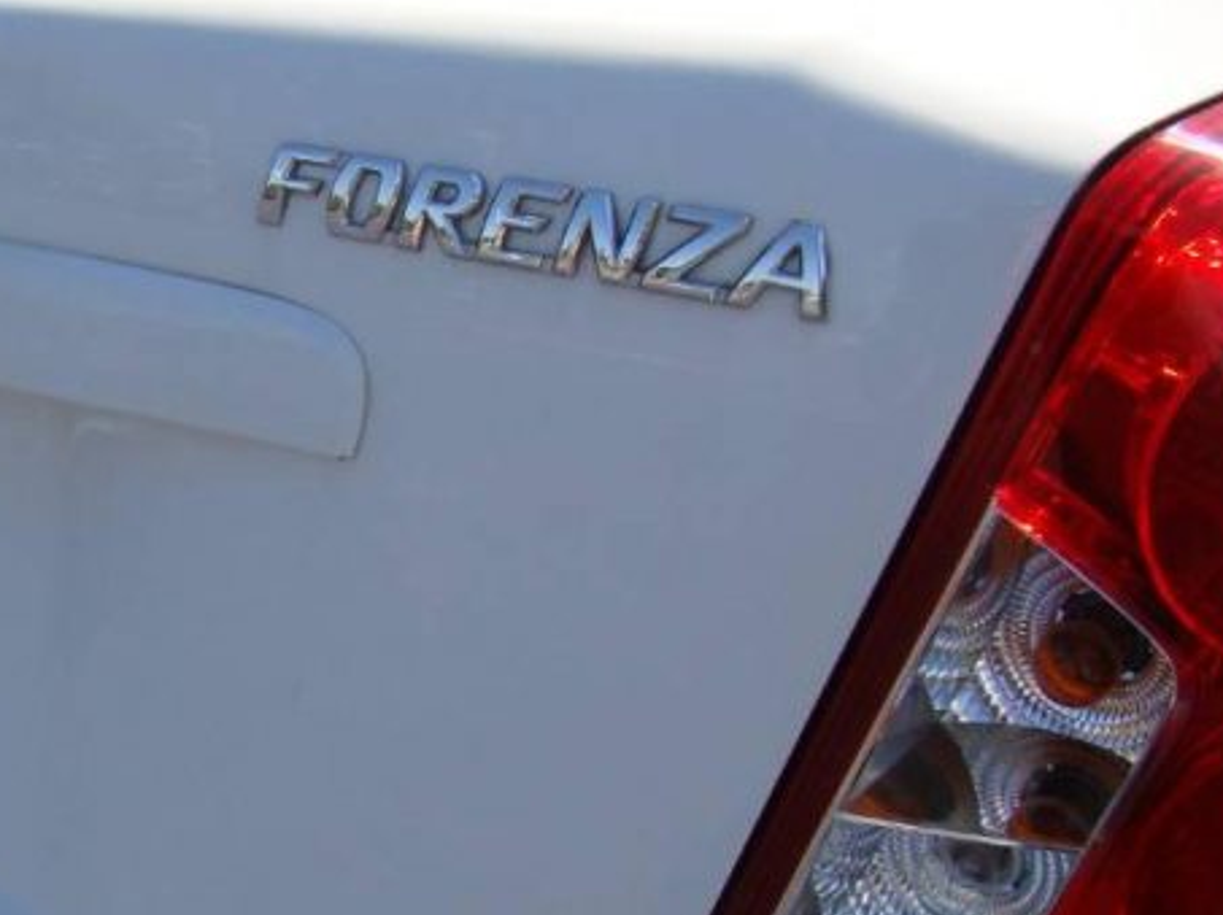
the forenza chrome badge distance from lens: 1083 millimeters
